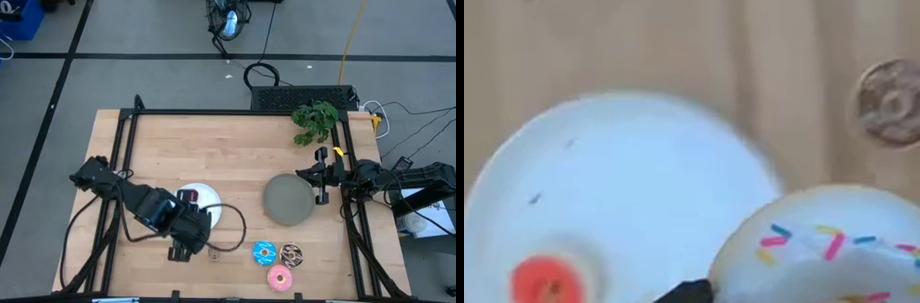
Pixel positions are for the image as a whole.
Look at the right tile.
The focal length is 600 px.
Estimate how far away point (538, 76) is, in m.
0.342
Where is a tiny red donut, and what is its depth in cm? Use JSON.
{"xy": [547, 289], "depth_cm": 33.0}
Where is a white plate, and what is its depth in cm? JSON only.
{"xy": [592, 200], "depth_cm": 34.5}
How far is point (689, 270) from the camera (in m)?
0.345
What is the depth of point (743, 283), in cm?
9.4
